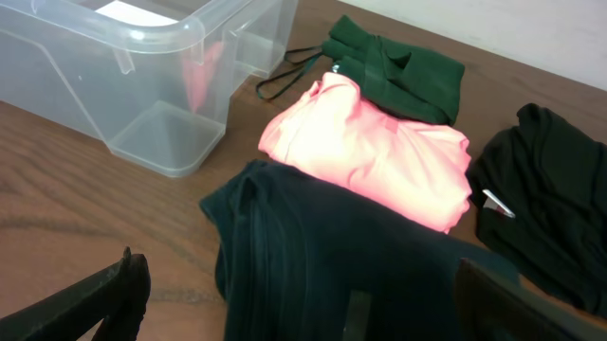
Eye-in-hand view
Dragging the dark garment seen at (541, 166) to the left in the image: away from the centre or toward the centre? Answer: toward the centre
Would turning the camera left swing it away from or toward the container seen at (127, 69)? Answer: toward
